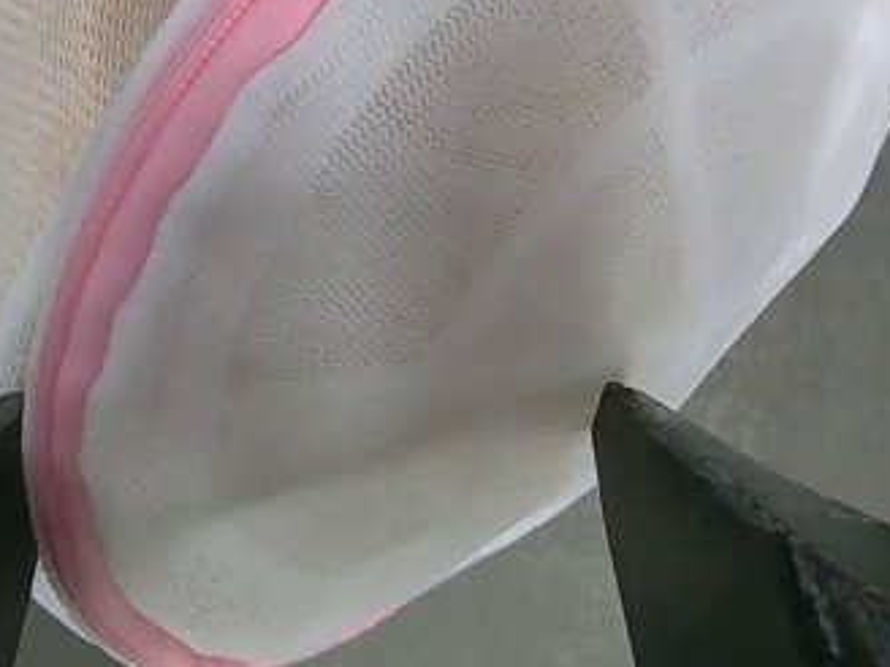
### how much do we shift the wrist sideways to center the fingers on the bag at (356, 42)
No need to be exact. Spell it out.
three millimetres right

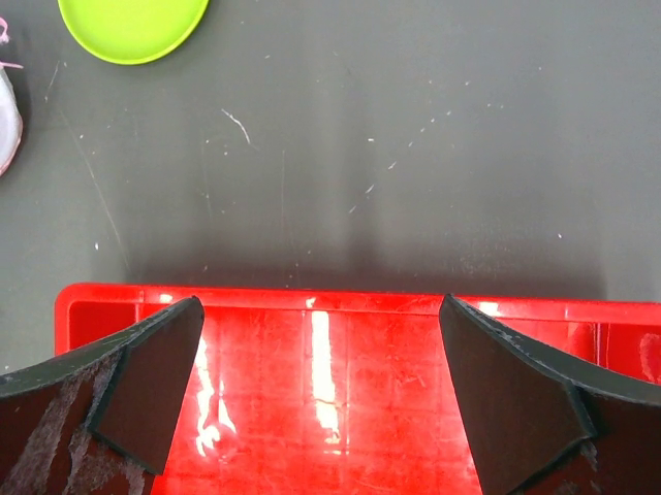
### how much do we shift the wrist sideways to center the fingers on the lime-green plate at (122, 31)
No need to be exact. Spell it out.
one hundred eighty-eight millimetres left

